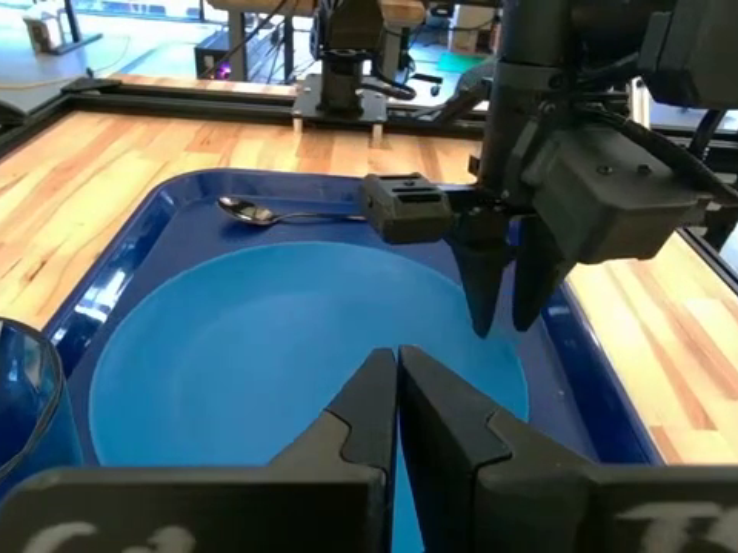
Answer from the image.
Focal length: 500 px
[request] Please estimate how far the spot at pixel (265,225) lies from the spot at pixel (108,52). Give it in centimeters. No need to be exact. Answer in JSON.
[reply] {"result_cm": 400}
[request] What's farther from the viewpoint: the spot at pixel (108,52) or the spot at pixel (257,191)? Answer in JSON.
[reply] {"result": "spot at pixel (108,52)"}
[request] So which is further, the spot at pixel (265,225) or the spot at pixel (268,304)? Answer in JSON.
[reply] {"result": "spot at pixel (265,225)"}
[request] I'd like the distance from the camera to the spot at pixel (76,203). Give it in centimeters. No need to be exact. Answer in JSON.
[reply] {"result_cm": 46}
